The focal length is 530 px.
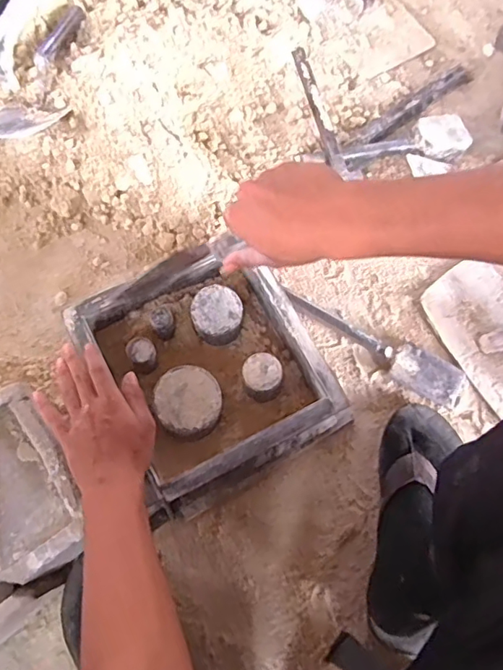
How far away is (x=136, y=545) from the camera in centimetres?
40.7

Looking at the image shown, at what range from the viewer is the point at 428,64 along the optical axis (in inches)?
35.65

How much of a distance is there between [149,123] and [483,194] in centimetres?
56.1

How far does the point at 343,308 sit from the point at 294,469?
0.228 meters

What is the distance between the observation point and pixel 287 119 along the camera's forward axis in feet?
2.708

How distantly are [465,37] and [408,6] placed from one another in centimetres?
11.4

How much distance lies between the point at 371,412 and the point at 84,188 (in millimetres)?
510

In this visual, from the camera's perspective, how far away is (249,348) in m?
0.639

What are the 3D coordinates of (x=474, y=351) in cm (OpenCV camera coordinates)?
(29.9, 2.2, 73.0)

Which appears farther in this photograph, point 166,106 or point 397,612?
point 166,106

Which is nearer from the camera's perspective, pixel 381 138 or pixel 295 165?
pixel 295 165

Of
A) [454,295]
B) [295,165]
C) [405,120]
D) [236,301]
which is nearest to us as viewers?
[295,165]

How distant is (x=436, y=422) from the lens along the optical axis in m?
0.687

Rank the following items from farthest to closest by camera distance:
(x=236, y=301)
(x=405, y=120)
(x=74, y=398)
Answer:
1. (x=405, y=120)
2. (x=236, y=301)
3. (x=74, y=398)

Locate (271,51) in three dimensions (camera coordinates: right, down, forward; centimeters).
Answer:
(3.2, -46.2, 85.7)

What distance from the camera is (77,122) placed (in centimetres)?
75.6

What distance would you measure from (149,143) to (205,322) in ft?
0.998

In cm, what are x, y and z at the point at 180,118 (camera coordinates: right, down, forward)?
(-10.6, -32.4, 78.1)

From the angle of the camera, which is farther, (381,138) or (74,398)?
(381,138)

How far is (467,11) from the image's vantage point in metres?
0.924

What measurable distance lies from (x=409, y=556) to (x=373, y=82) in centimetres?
71.8

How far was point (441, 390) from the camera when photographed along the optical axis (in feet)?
2.313

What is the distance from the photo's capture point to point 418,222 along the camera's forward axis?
351 mm
